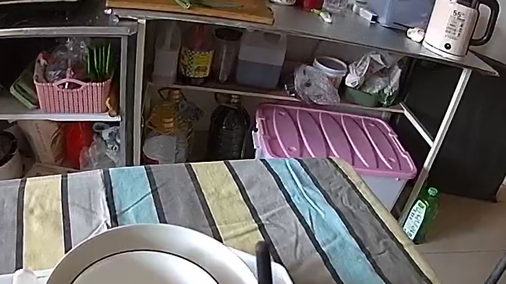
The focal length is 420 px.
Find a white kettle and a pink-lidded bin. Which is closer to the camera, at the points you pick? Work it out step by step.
White kettle: at (456, 12), depth: about 108.3 cm
Pink-lidded bin: at (288, 133), depth: about 140.9 cm
Depths: 108.3 < 140.9
Closer to the camera: white kettle
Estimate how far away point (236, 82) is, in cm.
146.2
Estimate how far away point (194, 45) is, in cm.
131.7
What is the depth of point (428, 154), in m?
1.44
